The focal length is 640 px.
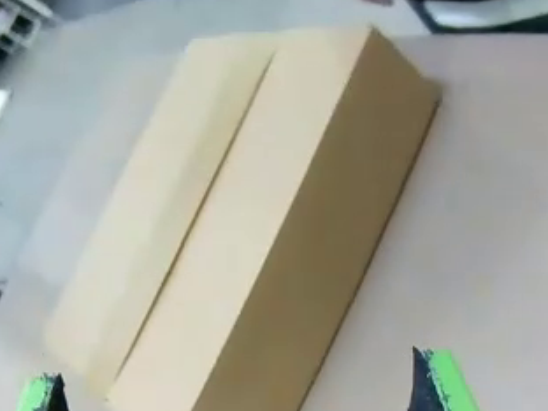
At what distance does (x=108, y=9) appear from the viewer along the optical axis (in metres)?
3.724

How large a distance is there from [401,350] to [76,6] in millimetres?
4297

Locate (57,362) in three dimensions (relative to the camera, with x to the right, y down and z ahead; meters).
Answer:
(-0.270, 0.197, 0.752)

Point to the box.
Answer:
(239, 250)

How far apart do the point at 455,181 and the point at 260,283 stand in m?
0.171

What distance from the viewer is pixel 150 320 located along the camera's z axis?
487mm

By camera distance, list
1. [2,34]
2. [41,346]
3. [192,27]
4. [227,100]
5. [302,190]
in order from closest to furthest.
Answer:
1. [302,190]
2. [227,100]
3. [41,346]
4. [192,27]
5. [2,34]

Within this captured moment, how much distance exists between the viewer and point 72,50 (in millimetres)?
3801

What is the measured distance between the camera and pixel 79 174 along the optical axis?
3.084 feet

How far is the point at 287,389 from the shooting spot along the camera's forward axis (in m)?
0.470

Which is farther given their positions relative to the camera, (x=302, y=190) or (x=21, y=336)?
(x=21, y=336)

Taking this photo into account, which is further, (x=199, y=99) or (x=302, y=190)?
(x=199, y=99)

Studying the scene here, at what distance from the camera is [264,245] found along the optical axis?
0.433 meters

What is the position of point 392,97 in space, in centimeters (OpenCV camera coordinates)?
(9.1, -8.3, 48.1)

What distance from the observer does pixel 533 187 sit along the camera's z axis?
429mm

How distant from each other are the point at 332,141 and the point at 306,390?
193mm

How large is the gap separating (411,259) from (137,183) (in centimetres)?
26.3

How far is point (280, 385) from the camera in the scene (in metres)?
0.464
